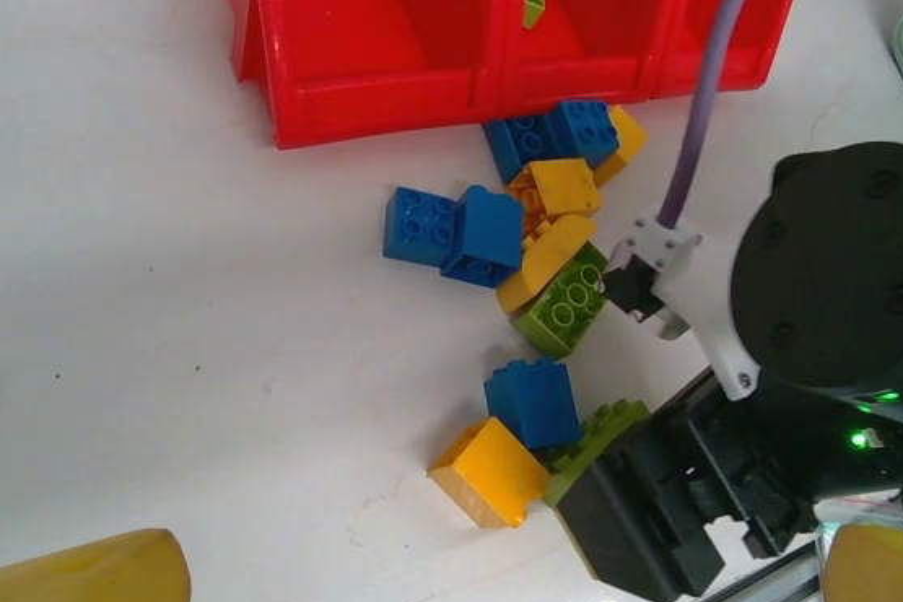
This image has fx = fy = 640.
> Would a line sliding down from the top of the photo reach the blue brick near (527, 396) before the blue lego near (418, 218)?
No
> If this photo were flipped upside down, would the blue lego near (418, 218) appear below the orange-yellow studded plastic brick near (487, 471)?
Yes
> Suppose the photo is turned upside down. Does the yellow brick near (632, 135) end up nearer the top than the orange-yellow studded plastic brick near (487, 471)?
No
